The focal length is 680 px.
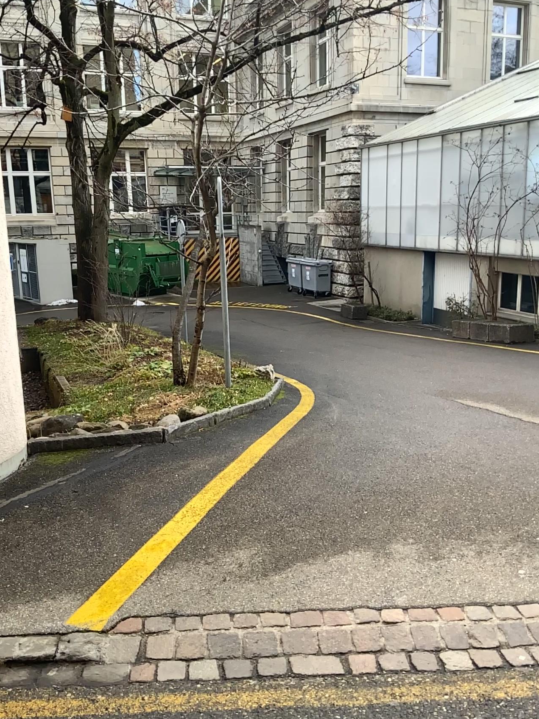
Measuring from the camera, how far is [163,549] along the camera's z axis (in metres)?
3.26

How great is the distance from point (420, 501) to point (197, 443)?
1.78 m

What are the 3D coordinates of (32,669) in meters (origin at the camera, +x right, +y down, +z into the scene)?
(-0.84, 1.10, 2.44)

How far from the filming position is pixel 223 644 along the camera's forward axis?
2563mm

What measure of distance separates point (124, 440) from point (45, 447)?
56 centimetres

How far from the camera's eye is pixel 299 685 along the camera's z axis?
7.73ft

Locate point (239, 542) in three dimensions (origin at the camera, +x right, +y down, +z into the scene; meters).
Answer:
(-0.15, 0.89, 3.35)

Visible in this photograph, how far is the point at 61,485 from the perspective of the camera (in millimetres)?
4096

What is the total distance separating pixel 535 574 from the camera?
9.92 ft

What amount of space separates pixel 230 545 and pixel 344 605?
2.37 ft

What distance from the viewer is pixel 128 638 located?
2589mm

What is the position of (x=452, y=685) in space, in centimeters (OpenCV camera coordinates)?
(63, 112, 237)

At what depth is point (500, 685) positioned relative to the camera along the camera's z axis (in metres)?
2.38

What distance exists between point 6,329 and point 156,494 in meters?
1.43

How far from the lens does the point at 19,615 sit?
2.71 m

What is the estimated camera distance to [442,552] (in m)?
3.24

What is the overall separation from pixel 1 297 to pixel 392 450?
286 centimetres
